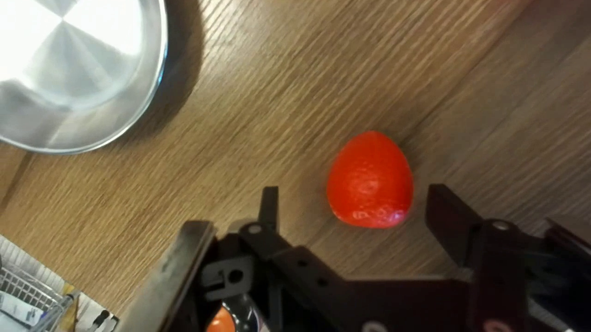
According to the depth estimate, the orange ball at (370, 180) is 16 centimeters from the camera.
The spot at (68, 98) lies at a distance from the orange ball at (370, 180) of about 17 centimeters.
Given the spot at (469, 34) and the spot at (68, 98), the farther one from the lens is the spot at (68, 98).
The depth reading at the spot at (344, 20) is 16 centimeters.
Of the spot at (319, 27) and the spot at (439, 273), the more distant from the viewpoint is the spot at (439, 273).
